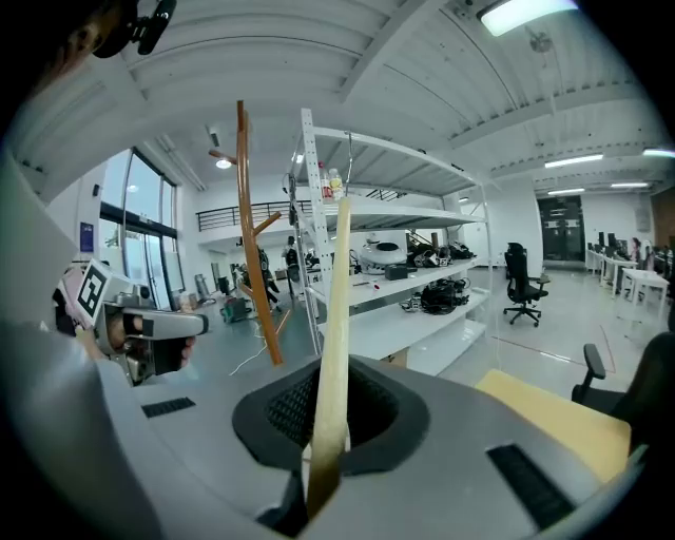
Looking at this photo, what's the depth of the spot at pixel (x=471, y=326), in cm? Close to 159.1 centimetres.
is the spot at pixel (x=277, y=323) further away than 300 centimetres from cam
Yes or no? no
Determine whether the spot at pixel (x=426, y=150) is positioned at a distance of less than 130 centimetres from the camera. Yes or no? no
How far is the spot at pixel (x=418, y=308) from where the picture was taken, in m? The spot at pixel (x=418, y=308) sits about 1.302 metres away.
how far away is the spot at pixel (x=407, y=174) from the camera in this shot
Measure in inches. Roughly 47.5 inches.
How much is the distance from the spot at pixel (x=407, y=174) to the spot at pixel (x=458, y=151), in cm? About 214.2 centimetres, straight-line.
